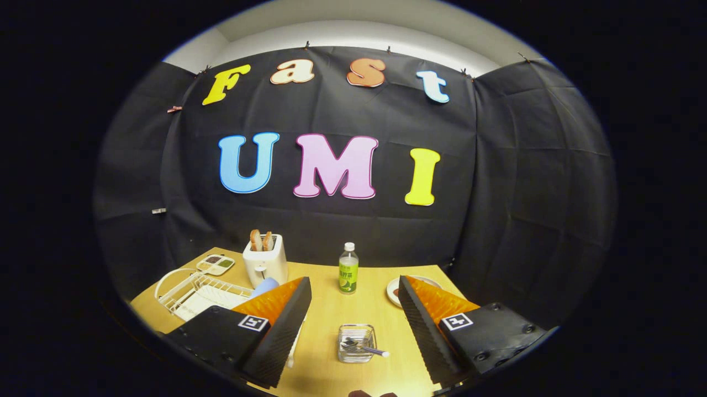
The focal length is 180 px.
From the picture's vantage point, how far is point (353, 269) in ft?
1.666

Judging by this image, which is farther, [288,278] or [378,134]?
[378,134]

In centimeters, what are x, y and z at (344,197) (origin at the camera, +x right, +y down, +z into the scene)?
(-5.4, -4.0, 75.2)

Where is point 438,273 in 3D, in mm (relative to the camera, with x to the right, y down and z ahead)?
(335, 322, 646)

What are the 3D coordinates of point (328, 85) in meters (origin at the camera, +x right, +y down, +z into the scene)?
(-0.136, -0.653, 0.660)

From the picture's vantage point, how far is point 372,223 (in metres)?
0.790

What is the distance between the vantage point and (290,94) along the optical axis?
0.645 m

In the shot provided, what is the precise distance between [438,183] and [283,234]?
30.31 inches

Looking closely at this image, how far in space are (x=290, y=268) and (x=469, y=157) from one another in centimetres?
107.3

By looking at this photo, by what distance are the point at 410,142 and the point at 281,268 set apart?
2.566ft

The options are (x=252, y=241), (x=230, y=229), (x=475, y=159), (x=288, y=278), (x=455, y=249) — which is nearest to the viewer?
(x=252, y=241)

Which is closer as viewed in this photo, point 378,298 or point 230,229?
point 378,298

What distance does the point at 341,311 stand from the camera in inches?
17.49

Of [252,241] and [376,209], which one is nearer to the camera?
[252,241]

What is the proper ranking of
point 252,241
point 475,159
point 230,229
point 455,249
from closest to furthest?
point 252,241 < point 230,229 < point 475,159 < point 455,249

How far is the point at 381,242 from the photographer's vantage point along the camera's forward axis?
0.813 meters

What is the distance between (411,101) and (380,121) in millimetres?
226

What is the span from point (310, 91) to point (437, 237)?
1038 mm

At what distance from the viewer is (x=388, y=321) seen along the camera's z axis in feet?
1.320

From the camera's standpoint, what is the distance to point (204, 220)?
0.710 m

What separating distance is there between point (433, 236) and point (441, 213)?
0.450 ft

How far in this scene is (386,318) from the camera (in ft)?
1.361

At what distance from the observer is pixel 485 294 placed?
65.8 centimetres
